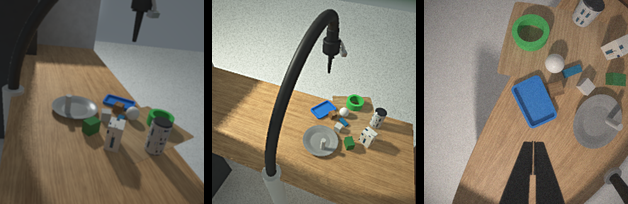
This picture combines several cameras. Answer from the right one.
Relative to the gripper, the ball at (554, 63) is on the right.
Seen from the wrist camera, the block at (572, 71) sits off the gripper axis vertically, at 0.087m up.
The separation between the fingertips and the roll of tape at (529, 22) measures 0.369m.
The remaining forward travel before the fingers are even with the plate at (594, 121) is 0.291m.
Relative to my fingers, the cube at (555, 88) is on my right.
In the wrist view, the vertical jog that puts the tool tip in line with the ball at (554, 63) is 0.103m up.
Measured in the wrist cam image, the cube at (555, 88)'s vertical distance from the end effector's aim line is 0.033m up.
